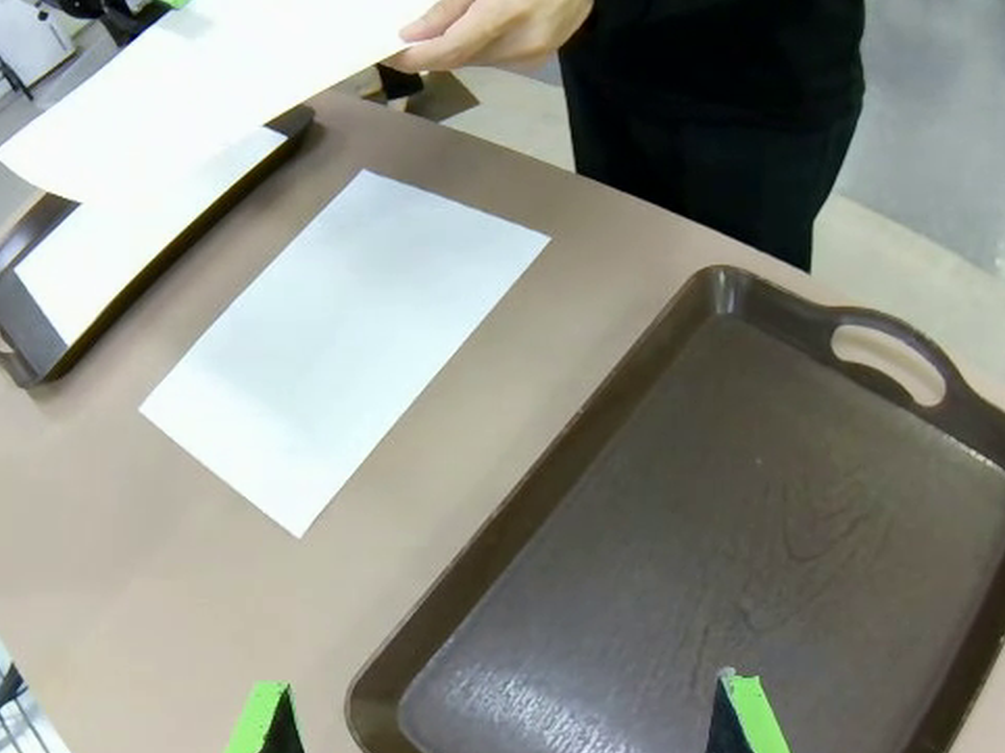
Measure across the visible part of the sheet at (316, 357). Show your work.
Actual size ~ 30.0 cm
Endpoints: (218, 475), (447, 201)
Size in the image = sqrt((447 - 218)**2 + (475 - 201)**2) = 357 px
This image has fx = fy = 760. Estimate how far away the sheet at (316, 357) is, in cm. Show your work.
Distance = focal length * actual size / size in the image = 760 * 30.0 / 357 = 63.9 cm
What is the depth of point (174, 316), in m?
0.687
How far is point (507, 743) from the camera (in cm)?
41.4
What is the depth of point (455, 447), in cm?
51.5
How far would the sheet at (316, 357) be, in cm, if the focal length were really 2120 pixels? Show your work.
Distance = focal length * actual size / size in the image = 2120 * 30.0 / 357 = 178.2 cm
